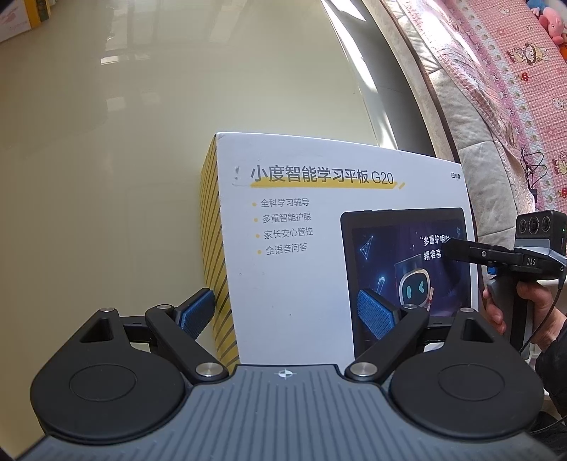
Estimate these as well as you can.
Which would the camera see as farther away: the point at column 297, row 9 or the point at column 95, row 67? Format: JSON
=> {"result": "point at column 297, row 9"}
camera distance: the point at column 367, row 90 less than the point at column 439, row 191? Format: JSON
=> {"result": false}
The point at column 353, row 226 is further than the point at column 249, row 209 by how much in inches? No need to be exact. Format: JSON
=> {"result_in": 1}
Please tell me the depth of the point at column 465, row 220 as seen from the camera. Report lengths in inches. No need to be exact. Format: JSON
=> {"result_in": 9}
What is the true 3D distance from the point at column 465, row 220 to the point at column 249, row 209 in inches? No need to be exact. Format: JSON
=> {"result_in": 9}
